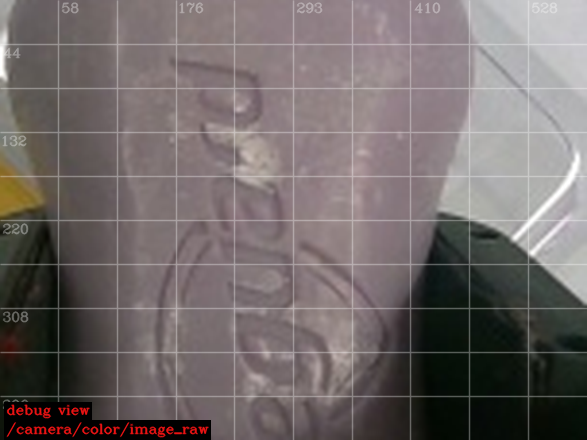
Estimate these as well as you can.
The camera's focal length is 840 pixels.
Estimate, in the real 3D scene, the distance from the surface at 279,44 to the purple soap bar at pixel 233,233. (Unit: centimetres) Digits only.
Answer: 2.0
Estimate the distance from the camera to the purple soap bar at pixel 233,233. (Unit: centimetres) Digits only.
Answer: 8.3
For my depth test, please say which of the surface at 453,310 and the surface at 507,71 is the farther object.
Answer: surface at 507,71
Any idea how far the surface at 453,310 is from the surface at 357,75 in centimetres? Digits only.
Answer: 2.6
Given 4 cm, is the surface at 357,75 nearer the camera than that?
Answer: No.
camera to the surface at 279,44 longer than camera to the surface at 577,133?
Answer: No.
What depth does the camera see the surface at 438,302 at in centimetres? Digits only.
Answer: 9.2
